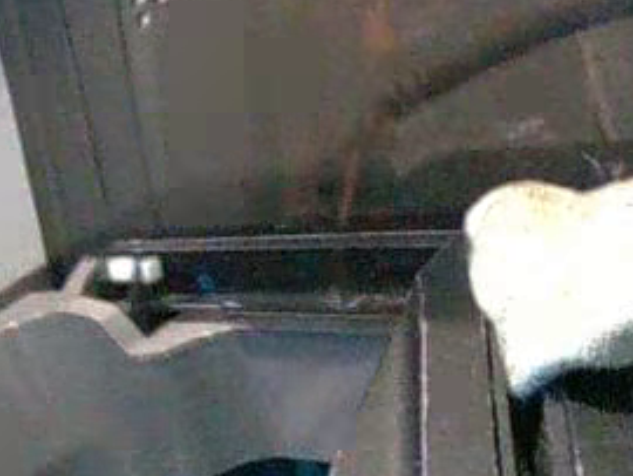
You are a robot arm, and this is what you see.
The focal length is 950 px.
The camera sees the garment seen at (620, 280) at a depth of 75 millimeters.
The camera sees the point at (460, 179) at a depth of 355 millimeters.
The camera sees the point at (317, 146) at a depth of 382 millimeters.
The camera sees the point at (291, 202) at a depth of 401 millimeters.
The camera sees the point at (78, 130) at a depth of 437 millimeters.
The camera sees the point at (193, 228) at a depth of 430 millimeters.
